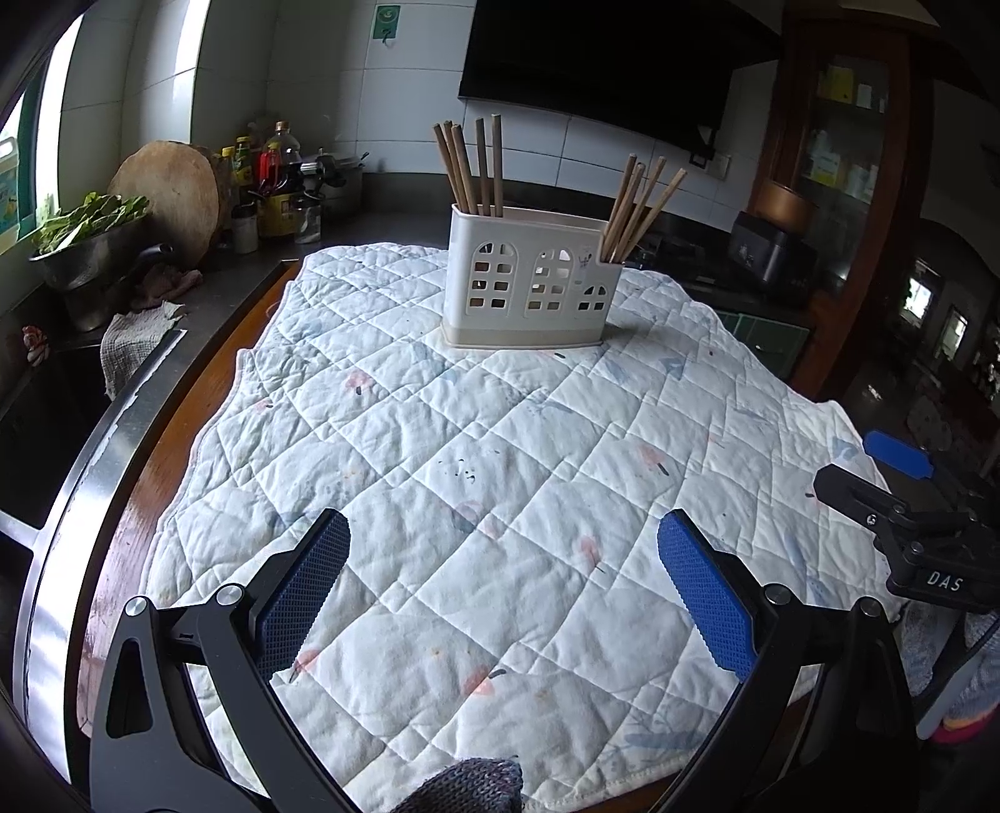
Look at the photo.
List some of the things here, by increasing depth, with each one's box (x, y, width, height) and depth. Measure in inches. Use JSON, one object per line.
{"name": "white quilted mat", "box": [142, 243, 757, 570], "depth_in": 8.1}
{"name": "wooden chopstick", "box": [600, 163, 46, 99], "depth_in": 12.4}
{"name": "white plastic utensil holder", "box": [442, 206, 179, 143], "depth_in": 14.5}
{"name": "metal pot", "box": [756, 179, 60, 57], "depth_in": 33.6}

